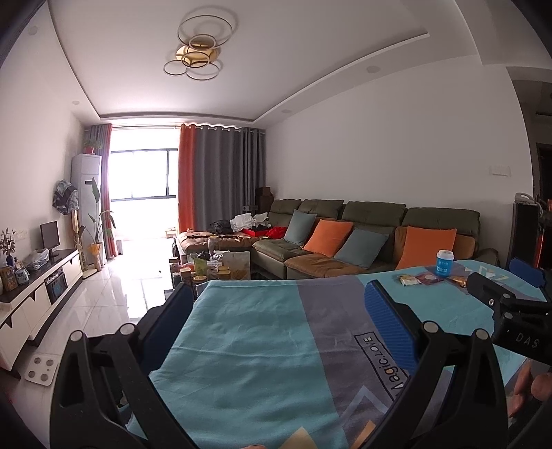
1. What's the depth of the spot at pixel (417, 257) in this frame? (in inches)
about 50.0 in
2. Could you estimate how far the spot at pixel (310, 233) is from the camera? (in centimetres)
about 236.6 cm
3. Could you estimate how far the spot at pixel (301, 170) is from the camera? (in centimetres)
about 322.7 cm
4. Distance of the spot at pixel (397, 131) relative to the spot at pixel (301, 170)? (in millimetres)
about 1681 mm
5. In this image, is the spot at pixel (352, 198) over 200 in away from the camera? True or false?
false
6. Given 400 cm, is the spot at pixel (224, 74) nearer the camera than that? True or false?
true
